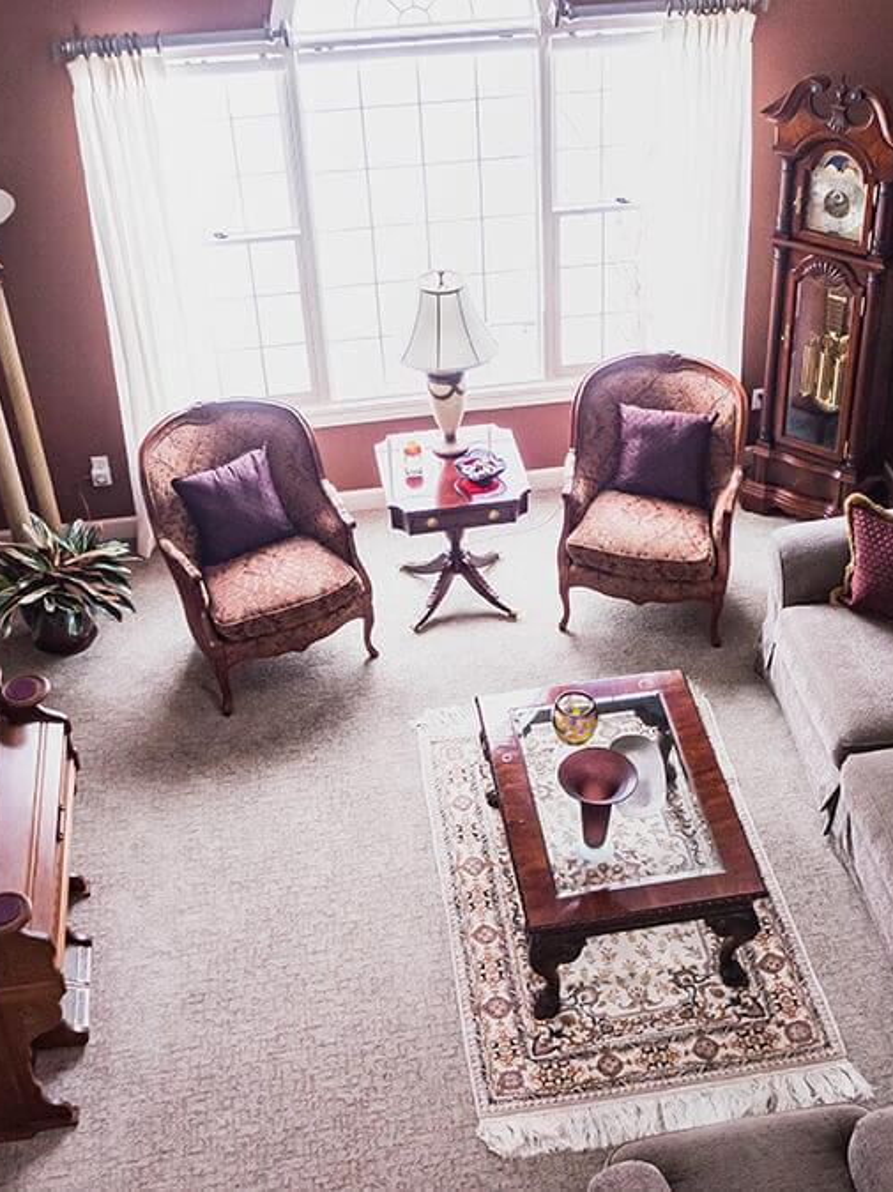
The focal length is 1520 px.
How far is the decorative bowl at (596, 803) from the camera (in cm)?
480.5
